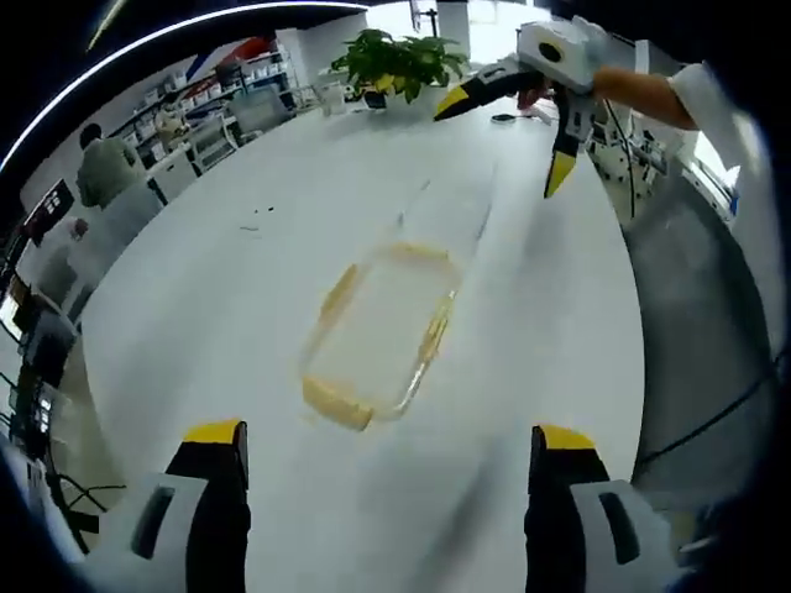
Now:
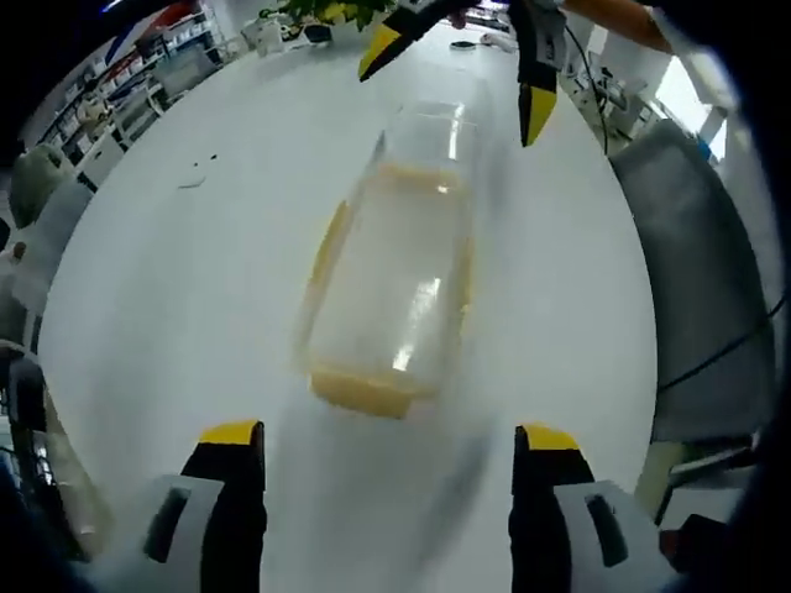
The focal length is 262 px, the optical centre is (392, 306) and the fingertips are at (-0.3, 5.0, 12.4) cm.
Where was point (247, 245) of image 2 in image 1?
[283, 286]
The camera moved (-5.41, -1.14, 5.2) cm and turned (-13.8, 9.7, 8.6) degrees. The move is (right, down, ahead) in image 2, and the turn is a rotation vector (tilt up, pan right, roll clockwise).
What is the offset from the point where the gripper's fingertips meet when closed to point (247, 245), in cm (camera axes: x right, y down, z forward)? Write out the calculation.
Same point in image 1: (283, 286)
Lens distortion: too large to triangulate
Depth ≈ 20.4 cm
Right of the camera ≈ -12.9 cm
Down from the camera ≈ -5.4 cm
From the fingertips = (right, down, depth) - fingertips = (-12.9, -5.4, 20.4) - (-0.3, 5.0, 12.4) = (-12.6, -10.4, 8.0) cm
Between the fingers? no
